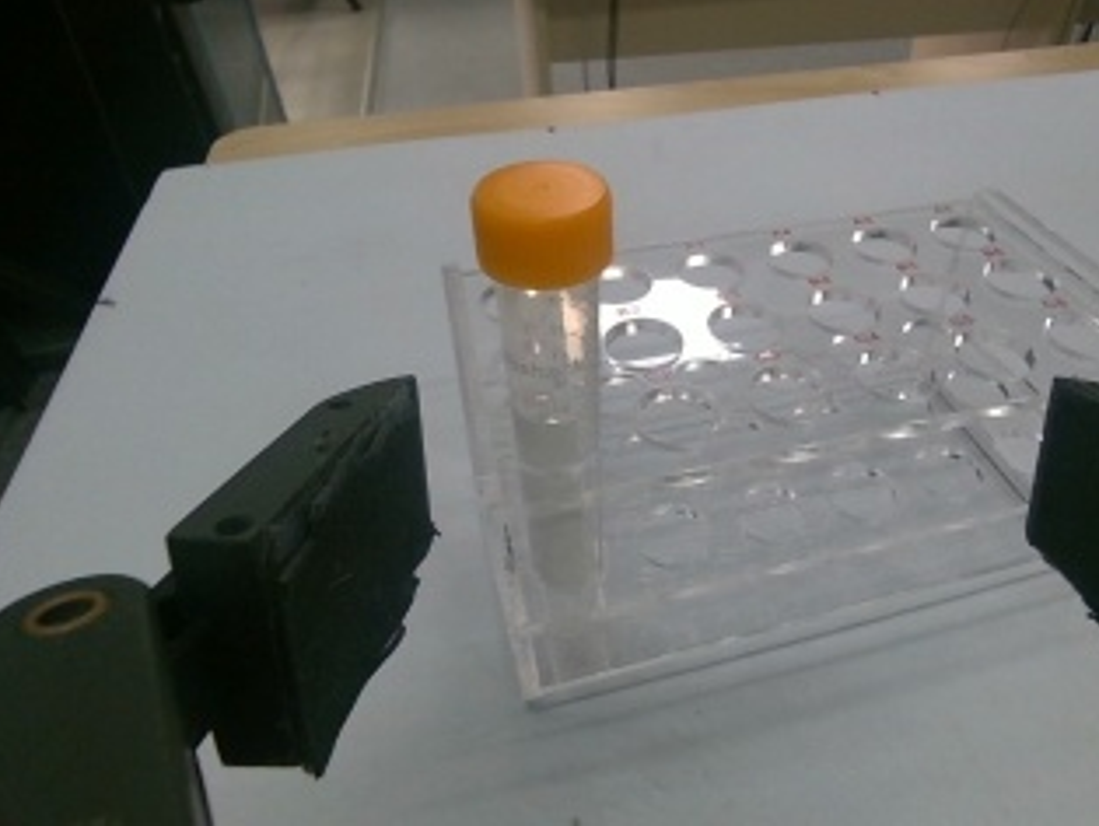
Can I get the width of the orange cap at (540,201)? 2.0 cm wide.
